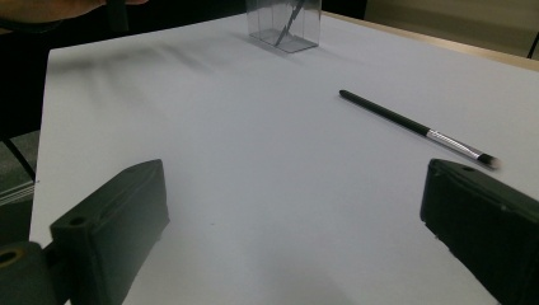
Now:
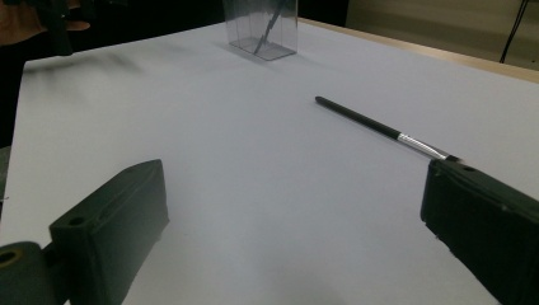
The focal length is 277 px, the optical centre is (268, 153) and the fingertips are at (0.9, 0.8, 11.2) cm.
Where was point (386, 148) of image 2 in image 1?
[412, 144]
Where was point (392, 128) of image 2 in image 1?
[421, 125]
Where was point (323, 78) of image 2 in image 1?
[346, 71]
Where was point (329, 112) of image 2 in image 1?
[355, 107]
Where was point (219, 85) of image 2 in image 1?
[240, 77]
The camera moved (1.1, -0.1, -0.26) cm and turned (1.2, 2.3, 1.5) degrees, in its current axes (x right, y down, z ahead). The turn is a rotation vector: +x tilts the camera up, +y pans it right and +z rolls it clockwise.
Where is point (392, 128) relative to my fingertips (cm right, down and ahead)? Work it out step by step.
Match in image 1: (421, 125)
Lens distortion: small, but there's too little parallax to triangulate reliably
Depth by eye ~ 24.2 cm
Right of the camera = (x - centre x) * depth / focal length = (392 - 268) * 24.2 / 277 = 10.8 cm
Down from the camera = (y - centre y) * depth / focal length = (128 - 153) * 24.2 / 277 = -2.2 cm
From the fingertips = (right, down, depth) - fingertips = (10.8, -2.2, 24.2) - (0.9, 0.8, 11.2) = (9.9, -3.0, 13.0) cm
Would closing now pinch that exact spot? no
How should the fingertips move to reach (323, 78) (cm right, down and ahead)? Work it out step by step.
Match in image 1: (346, 71)
Lens distortion: small
Corrected for the turn = (346, 71) rotated by (-1.2, -2.3, -1.5) degrees = (332, 76)
Disparity in x = 332 - 323 = 9 px, too small to triangulate
Depth by eye ~ 35.3 cm
Right of the camera = (x - centre x) * depth / focal length = (323 - 268) * 35.3 / 277 = 7.0 cm
Down from the camera = (y - centre y) * depth / focal length = (78 - 153) * 35.3 / 277 = -9.6 cm
From the fingertips = (right, down, depth) - fingertips = (7.0, -9.6, 35.3) - (0.9, 0.8, 11.2) = (6.1, -10.4, 24.1) cm
Would closing now pinch that exact spot? no
